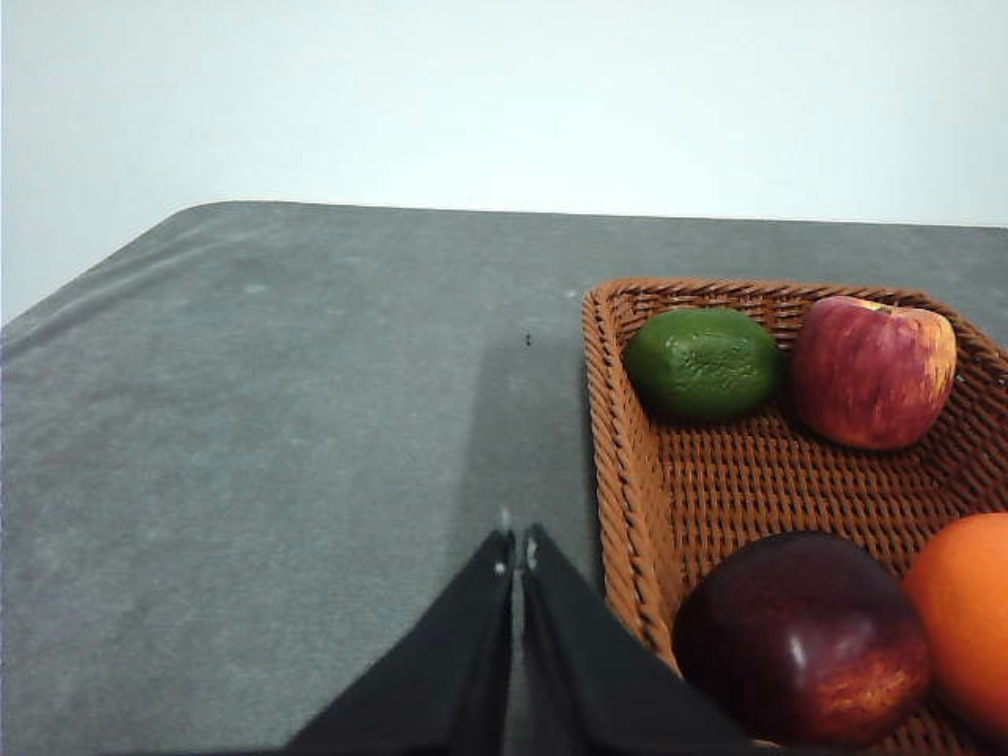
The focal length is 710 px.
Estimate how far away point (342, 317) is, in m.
0.51
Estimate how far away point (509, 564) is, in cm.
11.0
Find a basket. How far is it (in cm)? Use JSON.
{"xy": [690, 492], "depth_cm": 32.6}
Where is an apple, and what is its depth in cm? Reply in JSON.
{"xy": [873, 366], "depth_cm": 32.1}
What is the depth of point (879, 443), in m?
0.34
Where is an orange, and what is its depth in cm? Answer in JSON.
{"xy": [956, 578], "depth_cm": 21.5}
